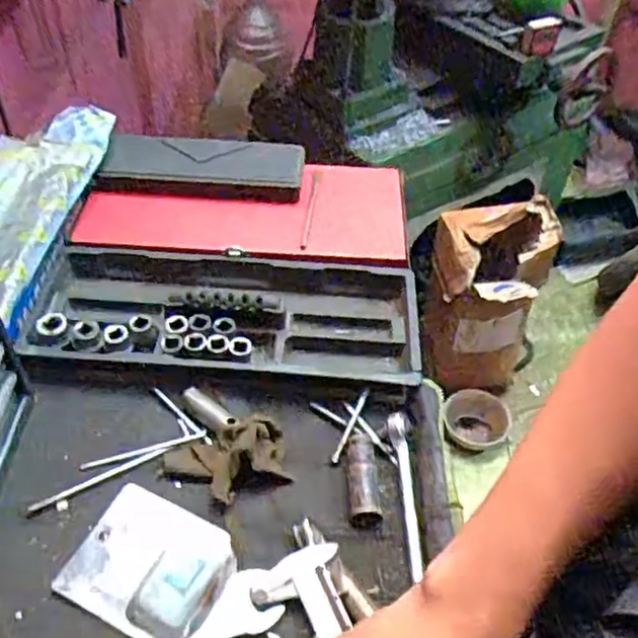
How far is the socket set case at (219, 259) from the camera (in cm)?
74.4
